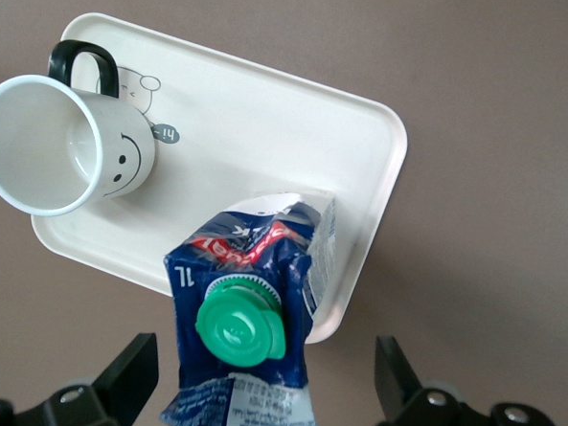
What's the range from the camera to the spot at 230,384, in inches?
5.7 in

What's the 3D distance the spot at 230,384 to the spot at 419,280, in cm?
22.5 cm

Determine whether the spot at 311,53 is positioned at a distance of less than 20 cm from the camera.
no

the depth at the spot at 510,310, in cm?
31.4 cm

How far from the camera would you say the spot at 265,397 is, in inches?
5.6 in

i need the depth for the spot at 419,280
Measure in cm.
32.1 cm

